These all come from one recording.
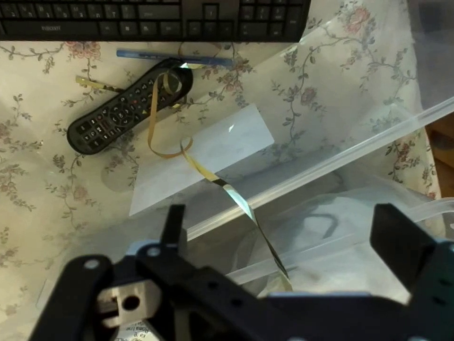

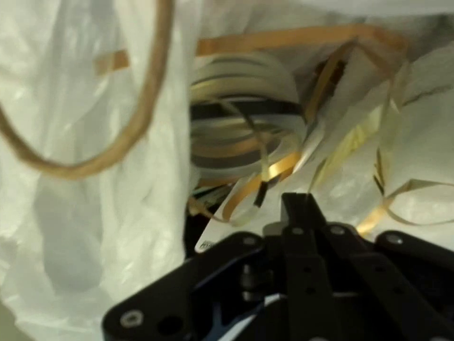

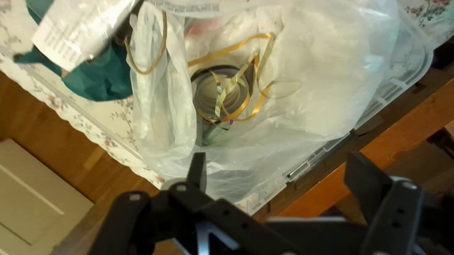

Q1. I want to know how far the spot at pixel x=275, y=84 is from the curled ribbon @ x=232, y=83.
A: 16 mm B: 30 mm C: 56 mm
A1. C: 56 mm

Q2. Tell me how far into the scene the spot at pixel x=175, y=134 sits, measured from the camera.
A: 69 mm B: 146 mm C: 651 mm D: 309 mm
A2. D: 309 mm

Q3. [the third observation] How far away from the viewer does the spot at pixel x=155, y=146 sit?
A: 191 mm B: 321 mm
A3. B: 321 mm

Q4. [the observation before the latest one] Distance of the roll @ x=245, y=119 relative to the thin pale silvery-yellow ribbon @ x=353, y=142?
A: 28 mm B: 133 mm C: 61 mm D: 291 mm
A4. C: 61 mm

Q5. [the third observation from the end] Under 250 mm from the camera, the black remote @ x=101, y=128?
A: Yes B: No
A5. B: No

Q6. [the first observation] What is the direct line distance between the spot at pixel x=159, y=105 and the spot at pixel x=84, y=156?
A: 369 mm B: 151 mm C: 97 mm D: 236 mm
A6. B: 151 mm

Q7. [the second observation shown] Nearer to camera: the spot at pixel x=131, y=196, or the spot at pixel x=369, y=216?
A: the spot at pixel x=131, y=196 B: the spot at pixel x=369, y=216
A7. A: the spot at pixel x=131, y=196

